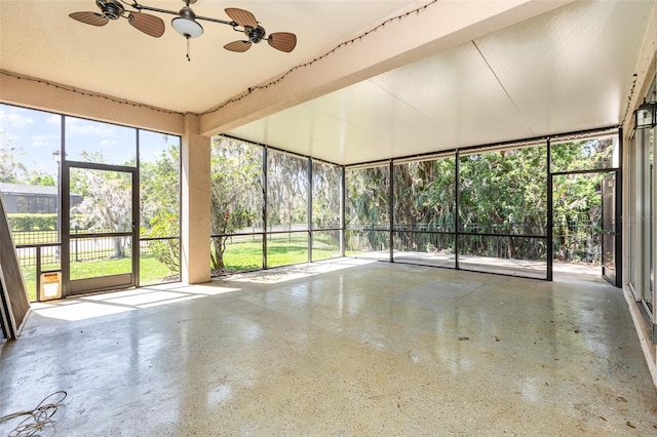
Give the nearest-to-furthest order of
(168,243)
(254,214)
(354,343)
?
(354,343) < (168,243) < (254,214)

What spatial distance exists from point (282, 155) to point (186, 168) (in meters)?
2.95

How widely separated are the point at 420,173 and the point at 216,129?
7.27 meters

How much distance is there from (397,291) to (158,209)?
15.1 ft

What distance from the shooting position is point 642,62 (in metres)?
2.98

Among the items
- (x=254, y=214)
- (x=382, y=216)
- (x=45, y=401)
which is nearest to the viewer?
(x=45, y=401)

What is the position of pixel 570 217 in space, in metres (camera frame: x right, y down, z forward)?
(6.33, -0.01, 7.68)

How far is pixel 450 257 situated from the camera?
854cm

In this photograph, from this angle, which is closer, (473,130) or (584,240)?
(473,130)

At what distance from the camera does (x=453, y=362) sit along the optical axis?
255cm

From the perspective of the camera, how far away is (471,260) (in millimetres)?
8172

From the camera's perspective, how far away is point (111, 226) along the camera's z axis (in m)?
4.96

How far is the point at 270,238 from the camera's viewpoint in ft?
23.7

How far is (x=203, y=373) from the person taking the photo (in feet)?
7.77

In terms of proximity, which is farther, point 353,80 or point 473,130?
point 473,130

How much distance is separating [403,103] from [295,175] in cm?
456

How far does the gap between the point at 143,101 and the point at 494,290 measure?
6678 millimetres

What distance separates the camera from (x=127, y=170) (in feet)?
16.7

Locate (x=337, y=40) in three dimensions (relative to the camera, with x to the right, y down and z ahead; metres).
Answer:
(0.09, -1.84, 3.04)

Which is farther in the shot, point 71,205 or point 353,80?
point 71,205

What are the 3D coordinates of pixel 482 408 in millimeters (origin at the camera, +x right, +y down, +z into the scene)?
(1018, 1255, 1933)

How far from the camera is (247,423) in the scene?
180 cm

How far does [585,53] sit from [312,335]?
4.01m
